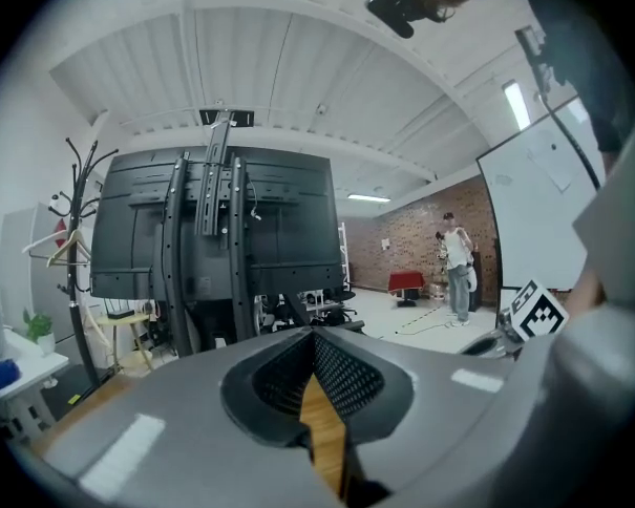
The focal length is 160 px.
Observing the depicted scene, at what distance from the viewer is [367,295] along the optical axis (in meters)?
4.146

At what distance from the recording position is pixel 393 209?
3.737m

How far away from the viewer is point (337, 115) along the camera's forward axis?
153.2cm

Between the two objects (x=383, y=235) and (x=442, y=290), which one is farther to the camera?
(x=383, y=235)

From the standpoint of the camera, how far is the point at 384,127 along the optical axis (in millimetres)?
1693

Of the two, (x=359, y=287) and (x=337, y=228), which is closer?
(x=337, y=228)

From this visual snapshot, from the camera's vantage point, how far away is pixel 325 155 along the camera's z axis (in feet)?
7.278

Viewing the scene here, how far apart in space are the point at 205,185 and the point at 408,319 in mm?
2845

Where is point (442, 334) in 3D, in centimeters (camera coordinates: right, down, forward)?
(155.5, 99.9, 156.0)

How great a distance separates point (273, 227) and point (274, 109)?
1708mm

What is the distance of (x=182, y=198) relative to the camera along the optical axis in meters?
0.389

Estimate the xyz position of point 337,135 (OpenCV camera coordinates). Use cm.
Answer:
(27.9, -161.9, 187.1)

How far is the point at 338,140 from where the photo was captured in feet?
6.253

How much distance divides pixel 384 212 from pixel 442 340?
3.288 meters

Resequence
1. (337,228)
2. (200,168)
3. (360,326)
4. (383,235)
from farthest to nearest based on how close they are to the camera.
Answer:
(383,235) > (360,326) > (337,228) > (200,168)

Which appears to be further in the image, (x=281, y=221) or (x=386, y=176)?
(x=386, y=176)

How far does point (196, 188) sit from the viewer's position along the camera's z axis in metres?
0.430

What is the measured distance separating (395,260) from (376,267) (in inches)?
25.09

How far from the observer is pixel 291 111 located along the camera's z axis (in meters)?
1.422

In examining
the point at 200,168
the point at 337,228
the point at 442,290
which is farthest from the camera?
the point at 442,290

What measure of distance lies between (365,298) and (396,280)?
1.177 m

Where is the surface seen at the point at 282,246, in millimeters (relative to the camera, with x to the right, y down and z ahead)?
(-133, -30, 597)

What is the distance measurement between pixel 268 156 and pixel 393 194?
3.843 metres
